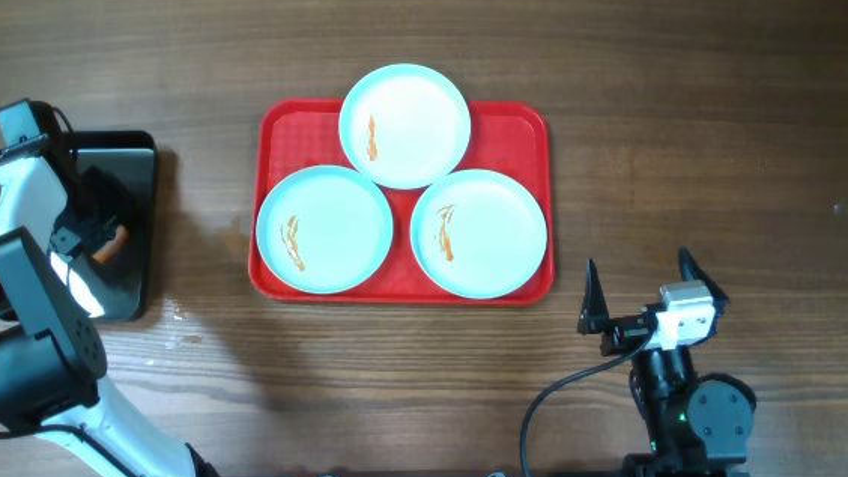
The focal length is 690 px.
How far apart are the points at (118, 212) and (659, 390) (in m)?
0.650
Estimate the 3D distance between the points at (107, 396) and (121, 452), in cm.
5.8
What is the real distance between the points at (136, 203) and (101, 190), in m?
0.044
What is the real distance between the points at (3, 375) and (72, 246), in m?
0.378
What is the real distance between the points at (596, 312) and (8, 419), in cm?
52.5
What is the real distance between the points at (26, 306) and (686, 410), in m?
0.534
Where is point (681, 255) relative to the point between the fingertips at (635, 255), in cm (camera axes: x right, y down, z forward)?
4.8, 0.0, -0.7
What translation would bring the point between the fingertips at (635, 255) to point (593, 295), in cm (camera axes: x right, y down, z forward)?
-5.7, 4.2, -3.8
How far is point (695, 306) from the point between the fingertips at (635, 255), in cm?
8.1
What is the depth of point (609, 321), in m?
0.687
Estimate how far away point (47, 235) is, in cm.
59.2
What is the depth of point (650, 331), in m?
0.680
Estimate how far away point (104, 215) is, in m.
0.842
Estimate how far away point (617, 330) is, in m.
0.683
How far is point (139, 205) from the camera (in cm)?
87.1
